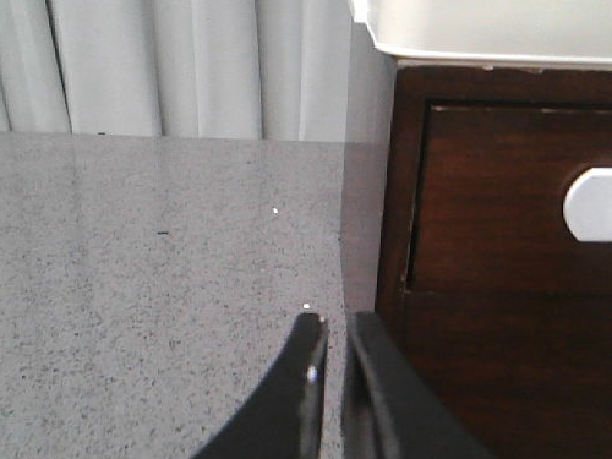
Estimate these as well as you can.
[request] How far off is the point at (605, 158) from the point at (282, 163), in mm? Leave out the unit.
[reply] 518
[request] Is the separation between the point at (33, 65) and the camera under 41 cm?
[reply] no
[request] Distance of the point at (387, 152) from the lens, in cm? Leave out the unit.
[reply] 22.8
